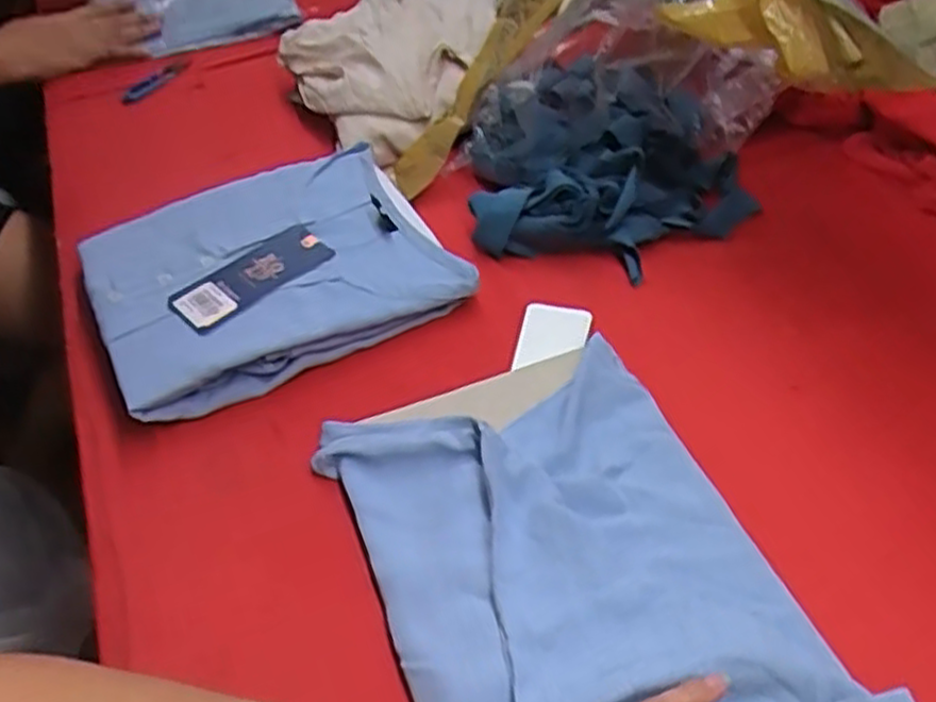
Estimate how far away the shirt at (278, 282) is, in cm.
60.1
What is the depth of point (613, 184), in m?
0.599
